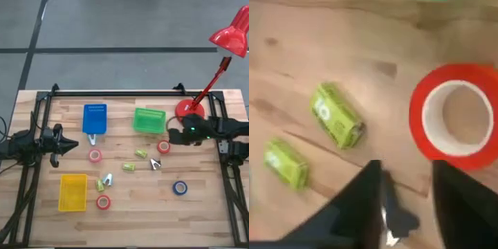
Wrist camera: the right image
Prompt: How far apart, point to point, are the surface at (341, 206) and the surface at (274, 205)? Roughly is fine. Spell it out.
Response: Thirty centimetres.

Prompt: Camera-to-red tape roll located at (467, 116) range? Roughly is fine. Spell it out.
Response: Twenty centimetres.

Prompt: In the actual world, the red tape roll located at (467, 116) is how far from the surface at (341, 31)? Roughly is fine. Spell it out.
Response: Thirteen centimetres.

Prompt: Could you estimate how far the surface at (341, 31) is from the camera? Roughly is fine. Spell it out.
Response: Twenty-six centimetres.

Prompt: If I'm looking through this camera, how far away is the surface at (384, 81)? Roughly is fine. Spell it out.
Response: Twenty-four centimetres.

